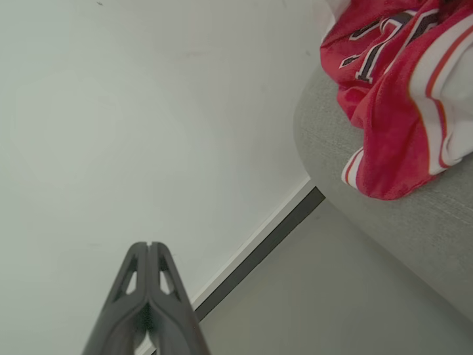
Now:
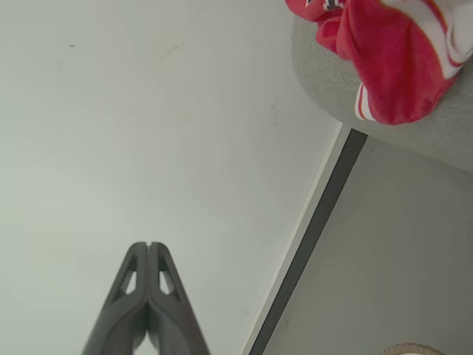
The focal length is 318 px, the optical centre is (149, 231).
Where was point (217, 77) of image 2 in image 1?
[221, 96]
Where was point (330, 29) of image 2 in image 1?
[353, 95]
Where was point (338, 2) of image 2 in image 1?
[369, 76]
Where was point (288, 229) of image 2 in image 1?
[226, 258]
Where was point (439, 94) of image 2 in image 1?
[417, 185]
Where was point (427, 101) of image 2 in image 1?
[404, 187]
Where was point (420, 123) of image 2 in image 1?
[388, 203]
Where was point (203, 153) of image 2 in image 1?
[181, 160]
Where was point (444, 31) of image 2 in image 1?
[443, 136]
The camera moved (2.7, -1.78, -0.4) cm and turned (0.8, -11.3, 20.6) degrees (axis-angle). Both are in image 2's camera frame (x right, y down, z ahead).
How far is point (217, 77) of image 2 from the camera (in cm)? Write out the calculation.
Match in image 1: (221, 96)
Lens distortion: small
Corrected for the turn = (221, 96) rotated by (-0.8, 11.3, -20.6) degrees = (233, 66)
Shift in x = 233 - 217 = 16 px
Pixels from centre = 233 - 149 = 84 px
Depth = (focal length · move right - pixels from centre · move ahead) / shift = (318 · 2.7 - 84 · (-0.4)) / 16 = (858.6 - (-33.6)) / 16 = 892.2 / 16 = 55.8 cm
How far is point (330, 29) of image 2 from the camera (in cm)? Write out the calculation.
Match in image 1: (353, 95)
Lens distortion: too large to triangulate
Depth by eye ≈ 20.5 cm
